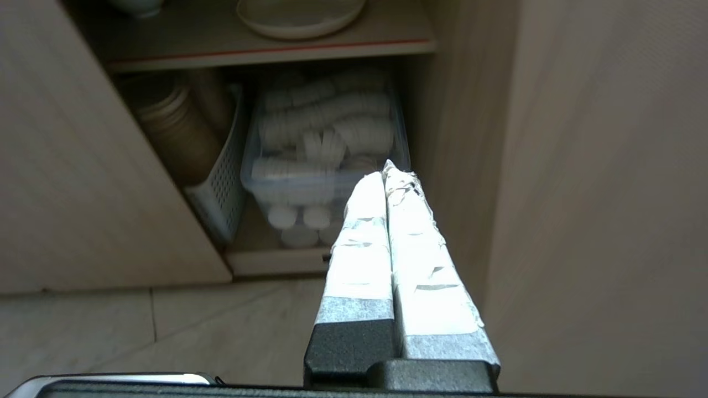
[request] Say the depth of the point at (600, 71). (in inches) Spell it out.
[reply] eight inches
[request] Ranking the point at (544, 160) and the point at (620, 83) by distance from the camera, which comes out farther?
[reply] the point at (544, 160)
[request] How far into the scene is the point at (673, 145), counting from the camera? (in inches) Spell it out.
[reply] seven inches
[request] Say which is more distant from the camera: the point at (318, 189) or the point at (556, 239).
[reply] the point at (318, 189)
[request] What's the distance to the point at (296, 199) from the camera position? (in inches) Spell it out.
[reply] twenty-five inches
